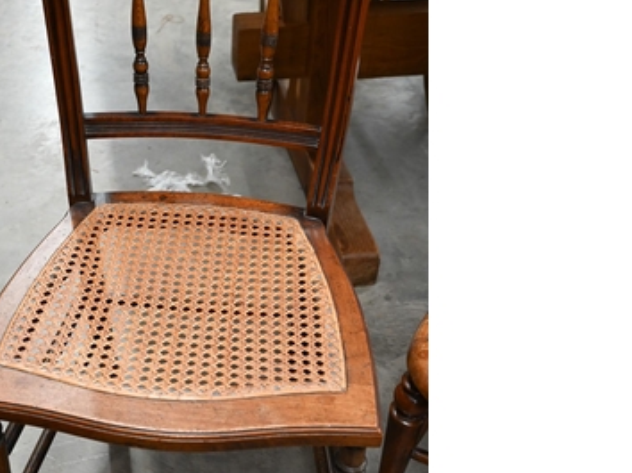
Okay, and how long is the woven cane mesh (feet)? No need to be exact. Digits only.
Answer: 1
